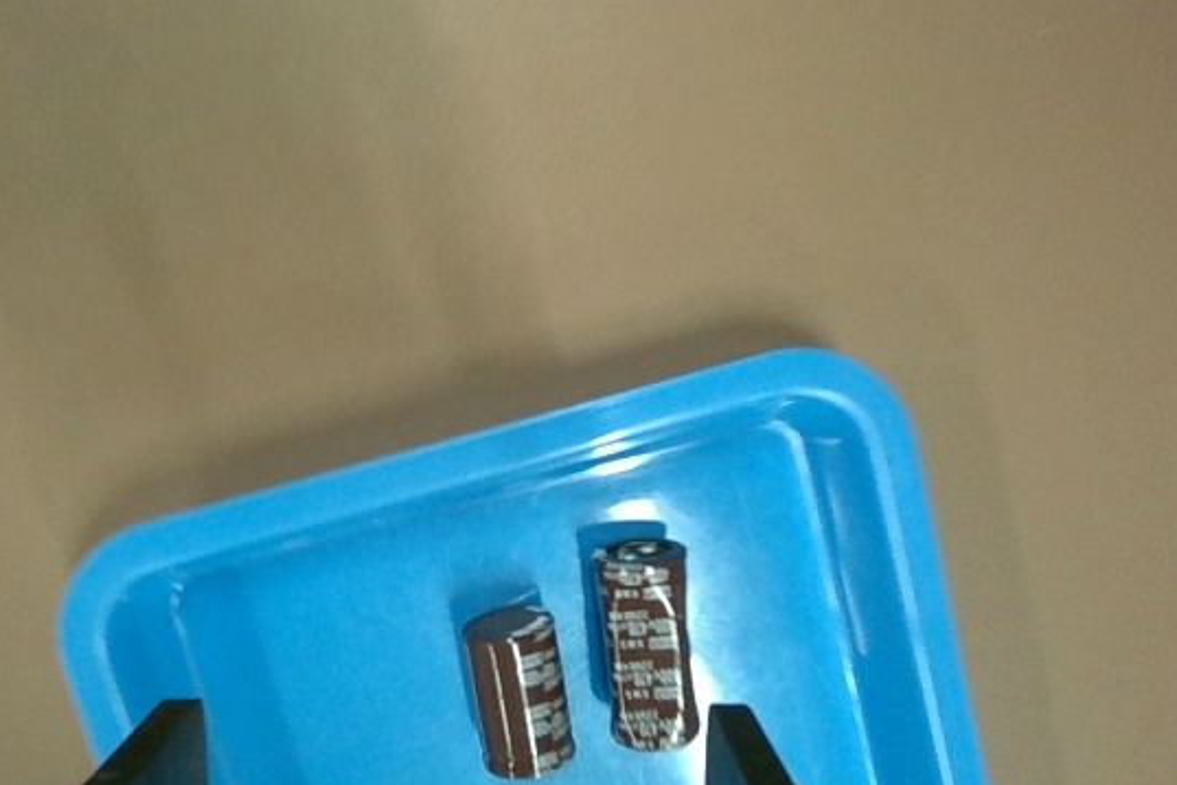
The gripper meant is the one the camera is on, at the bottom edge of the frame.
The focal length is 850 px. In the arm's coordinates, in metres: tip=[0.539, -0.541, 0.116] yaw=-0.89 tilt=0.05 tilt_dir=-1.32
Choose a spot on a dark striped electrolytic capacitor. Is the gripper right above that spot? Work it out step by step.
Dark striped electrolytic capacitor: pixel (513, 654)
Going straight down, the gripper lands at: (461, 578)
Offset right in the image ≈ 0.015 m
Offset up in the image ≈ -0.015 m
Image right, in the arm's axes = (cos(yaw), sin(yaw)) = (cos(-0.89), sin(-0.89)) = (0.629, -0.777)
Image up, in the arm's axes = (-sin(yaw), cos(yaw)) = (0.777, 0.629)
Move = offset right · image right + offset up · image up = 0.015 · (0.629, -0.777) + (-0.015) · (0.777, 0.629) = (-0.002, -0.021) m
New position = tip + move = (0.539, -0.541) + (-0.002, -0.021) = (0.537, -0.562) m
Length of the move = √((-0.002)² + (-0.021)²) = 0.021 m
Lined up (within 0.02 m)? 0.021 ≥ 0.02, so no
